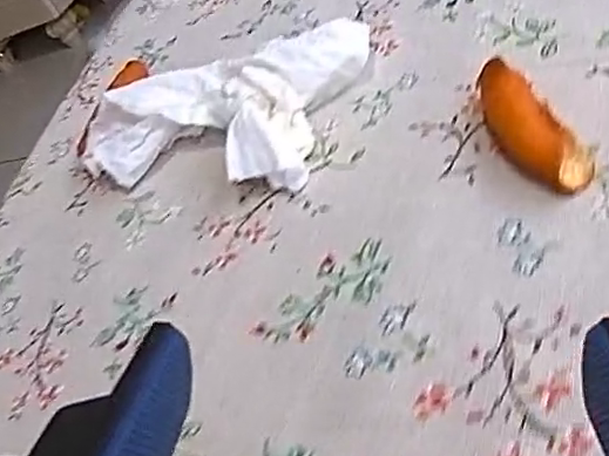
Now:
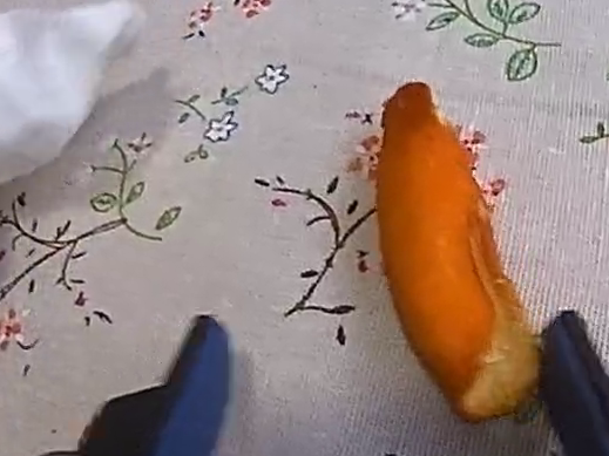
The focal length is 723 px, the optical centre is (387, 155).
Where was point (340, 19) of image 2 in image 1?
[443, 46]
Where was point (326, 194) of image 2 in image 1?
[452, 123]
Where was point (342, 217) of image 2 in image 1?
[462, 131]
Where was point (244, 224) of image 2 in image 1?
[406, 147]
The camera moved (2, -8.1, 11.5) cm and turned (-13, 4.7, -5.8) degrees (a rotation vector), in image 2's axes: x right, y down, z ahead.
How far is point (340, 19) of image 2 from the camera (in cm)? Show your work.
In image 1: (443, 46)
Lens distortion: small
With the camera's turn undone = (443, 46) rotated by (13, -4.7, 5.8) degrees = (405, -126)
Shift in y = -126 − 19 = -145 px
Pixels from centre = -126 − 155 = -281 px
Depth = (focal length × move down − pixels from centre × move ahead) ÷ shift = (723 × (-8.1) − (-281) × 11.5) ÷ (-145) = (-5856.3 − (-3231.5)) ÷ (-145) = -2624.8 ÷ (-145) = 18.1 cm
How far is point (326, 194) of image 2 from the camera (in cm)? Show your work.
In image 1: (452, 123)
Lens distortion: small
With the camera's turn undone = (452, 123) rotated by (13, -4.7, 5.8) degrees = (405, -41)
Shift in y = -41 − 194 = -235 px
Pixels from centre = -41 − 155 = -196 px
Depth = (focal length × move down − pixels from centre × move ahead) ÷ shift = (723 × (-8.1) − (-196) × 11.5) ÷ (-235) = (-5856.3 − (-2254)) ÷ (-235) = -3602.3 ÷ (-235) = 15.3 cm
